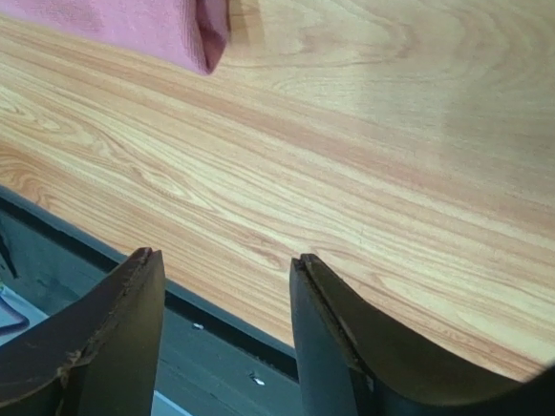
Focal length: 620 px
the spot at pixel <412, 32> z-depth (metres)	0.147
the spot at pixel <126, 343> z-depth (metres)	0.100
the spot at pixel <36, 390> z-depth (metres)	0.066
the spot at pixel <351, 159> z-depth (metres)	0.186
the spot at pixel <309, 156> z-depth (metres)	0.196
